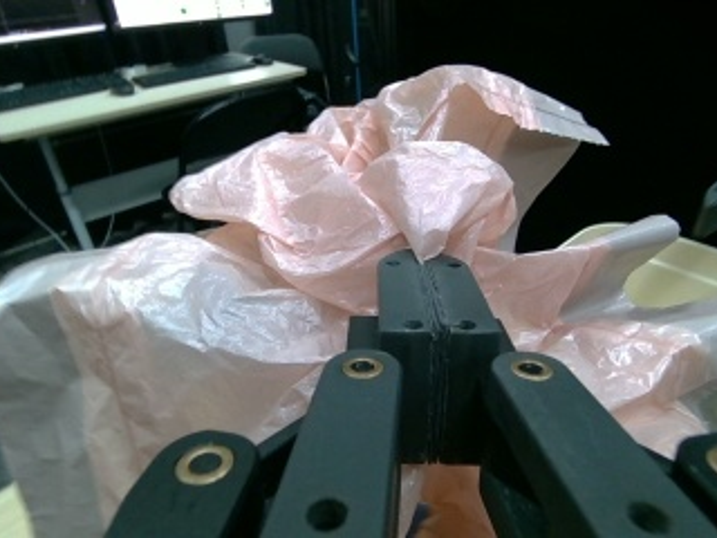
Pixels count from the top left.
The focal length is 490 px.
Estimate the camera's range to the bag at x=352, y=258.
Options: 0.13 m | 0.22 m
0.13 m

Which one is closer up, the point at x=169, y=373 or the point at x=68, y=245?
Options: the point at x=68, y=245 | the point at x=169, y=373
the point at x=169, y=373

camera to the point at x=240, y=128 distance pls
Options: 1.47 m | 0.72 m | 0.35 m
1.47 m

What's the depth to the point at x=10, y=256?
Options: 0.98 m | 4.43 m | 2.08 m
2.08 m

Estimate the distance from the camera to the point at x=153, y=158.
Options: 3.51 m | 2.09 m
2.09 m

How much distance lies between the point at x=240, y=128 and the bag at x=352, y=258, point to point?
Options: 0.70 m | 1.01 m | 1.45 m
1.45 m

